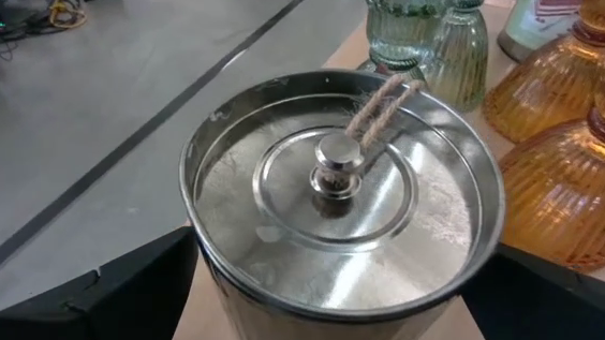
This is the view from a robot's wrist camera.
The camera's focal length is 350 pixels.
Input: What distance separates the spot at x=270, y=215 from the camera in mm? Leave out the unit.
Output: 88
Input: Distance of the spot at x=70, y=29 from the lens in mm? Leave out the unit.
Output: 2316
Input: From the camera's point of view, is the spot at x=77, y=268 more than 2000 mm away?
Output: no
